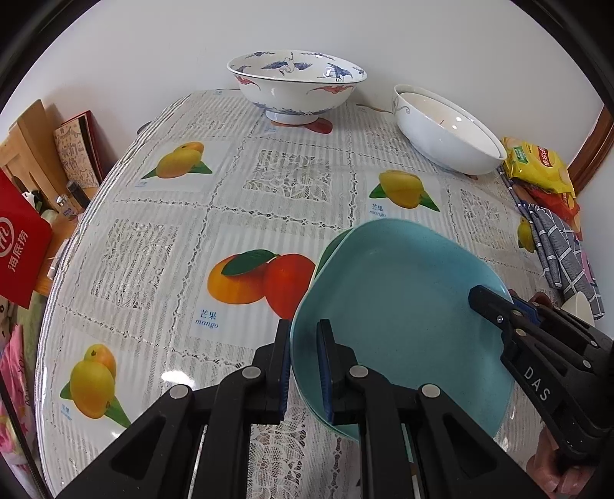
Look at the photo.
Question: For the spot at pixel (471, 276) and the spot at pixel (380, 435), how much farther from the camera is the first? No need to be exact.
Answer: 95 mm

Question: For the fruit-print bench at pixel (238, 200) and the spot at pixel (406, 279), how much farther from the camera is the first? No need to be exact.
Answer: 48 mm

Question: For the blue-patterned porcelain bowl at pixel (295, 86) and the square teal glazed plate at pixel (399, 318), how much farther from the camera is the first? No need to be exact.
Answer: 48 mm

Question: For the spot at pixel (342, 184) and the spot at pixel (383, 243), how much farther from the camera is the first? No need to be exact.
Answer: 70 mm

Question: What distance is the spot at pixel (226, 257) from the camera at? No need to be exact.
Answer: 174 mm

